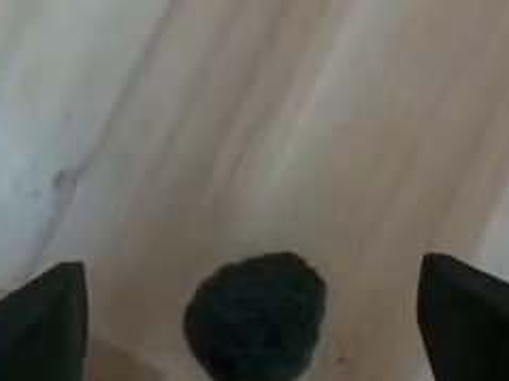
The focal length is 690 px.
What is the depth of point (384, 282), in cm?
13.5
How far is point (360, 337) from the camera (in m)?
0.13
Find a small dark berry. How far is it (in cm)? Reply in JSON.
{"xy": [258, 324], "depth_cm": 11.8}
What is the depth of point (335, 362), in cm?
13.4
